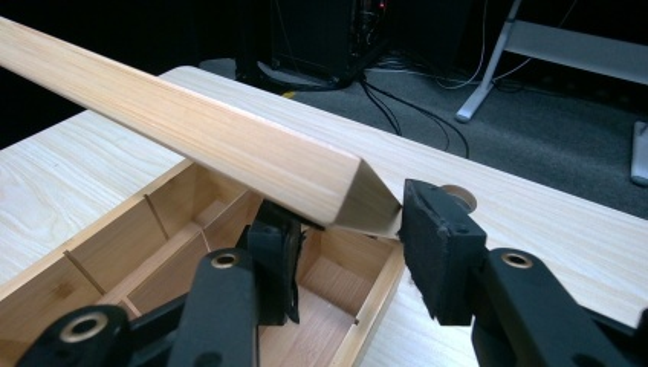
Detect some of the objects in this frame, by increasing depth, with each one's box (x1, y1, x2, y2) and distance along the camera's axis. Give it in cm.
- wooden compartment box: [0, 161, 403, 365]; 31.2 cm
- grey metal desk leg: [631, 121, 648, 187]; 138.6 cm
- grey metal desk leg: [455, 0, 521, 122]; 167.4 cm
- black cable: [359, 76, 402, 136]; 168.8 cm
- black computer tower: [271, 0, 391, 81]; 172.8 cm
- black cable: [492, 80, 526, 93]; 195.7 cm
- black computer tower: [394, 0, 472, 72]; 197.2 cm
- black cable: [373, 50, 425, 70]; 215.5 cm

